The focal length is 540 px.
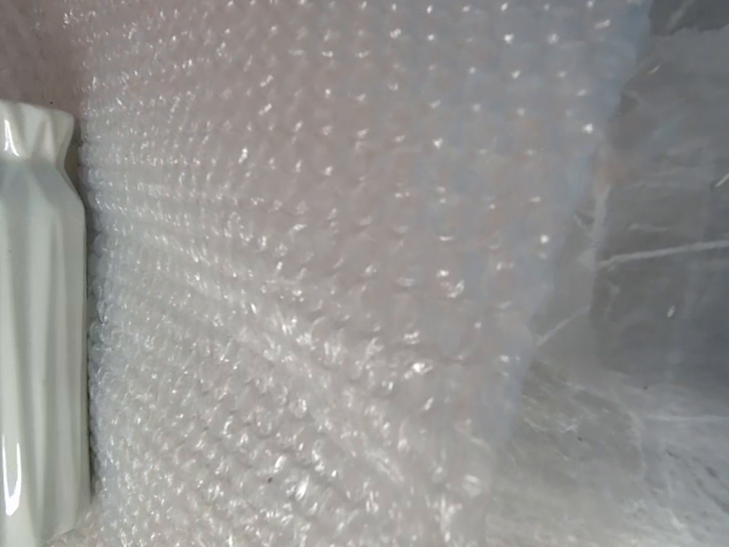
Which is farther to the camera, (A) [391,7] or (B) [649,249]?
(A) [391,7]

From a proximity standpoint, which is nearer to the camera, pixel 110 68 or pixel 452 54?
pixel 452 54

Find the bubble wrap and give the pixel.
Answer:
[323,216]

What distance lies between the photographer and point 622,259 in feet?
0.418

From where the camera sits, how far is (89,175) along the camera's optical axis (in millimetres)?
274

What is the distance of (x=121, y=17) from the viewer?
0.826ft

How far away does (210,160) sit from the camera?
209 mm

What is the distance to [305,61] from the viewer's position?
0.177 meters

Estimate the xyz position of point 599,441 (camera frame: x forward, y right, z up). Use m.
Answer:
(0.132, 0.062, -0.041)

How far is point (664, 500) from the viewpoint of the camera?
4.81 inches

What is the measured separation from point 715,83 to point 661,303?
0.158 feet

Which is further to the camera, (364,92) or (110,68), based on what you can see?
(110,68)

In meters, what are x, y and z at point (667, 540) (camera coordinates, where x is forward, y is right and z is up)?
(0.122, 0.077, -0.063)

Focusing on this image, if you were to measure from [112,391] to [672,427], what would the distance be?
23.9 cm

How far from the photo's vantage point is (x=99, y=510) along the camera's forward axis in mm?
283

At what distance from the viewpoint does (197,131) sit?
215 mm

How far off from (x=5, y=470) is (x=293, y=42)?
0.206 m

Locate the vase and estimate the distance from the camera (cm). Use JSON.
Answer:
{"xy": [6, 340], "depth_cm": 24.6}
